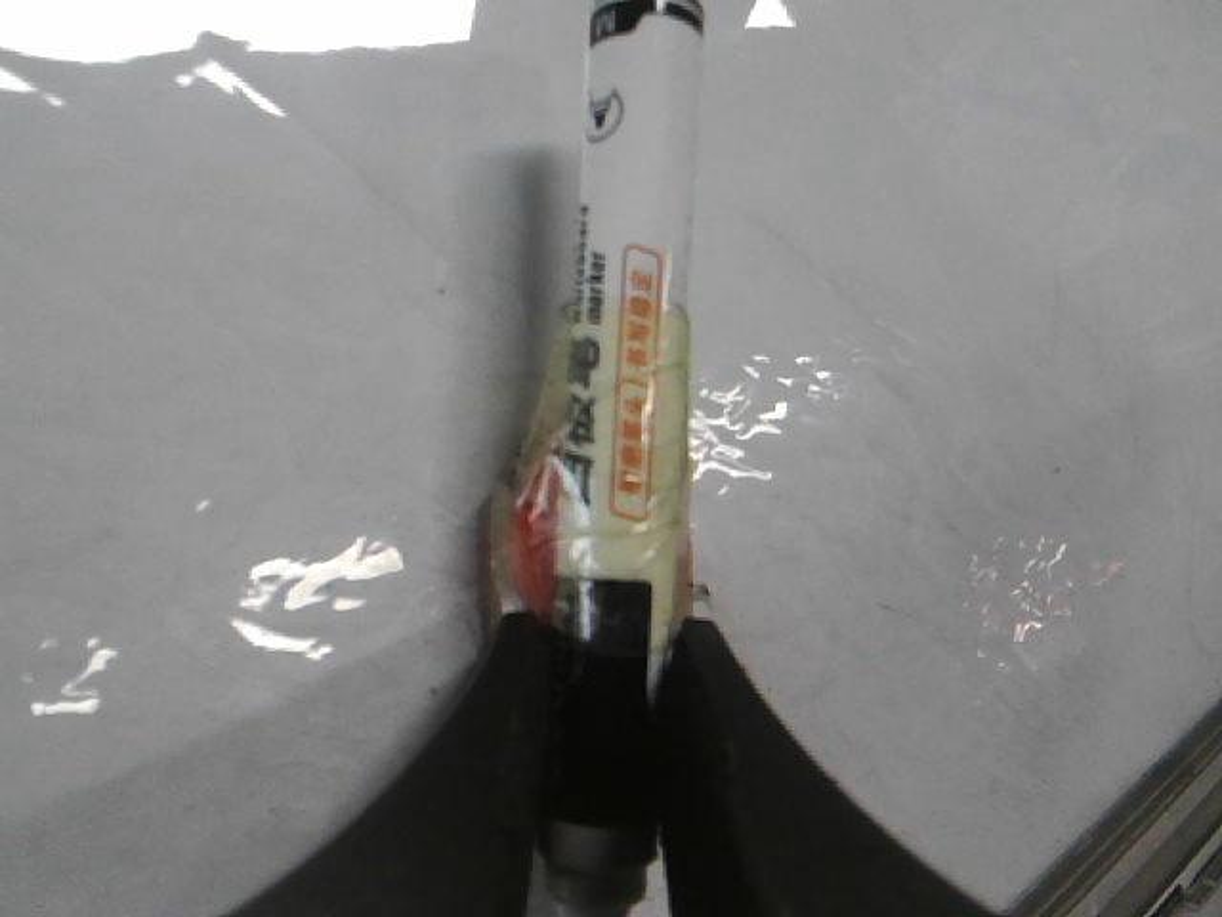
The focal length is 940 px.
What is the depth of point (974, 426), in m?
0.195
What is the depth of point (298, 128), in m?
0.120
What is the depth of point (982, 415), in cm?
19.8
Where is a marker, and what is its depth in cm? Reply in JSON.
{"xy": [592, 505], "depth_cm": 10.6}
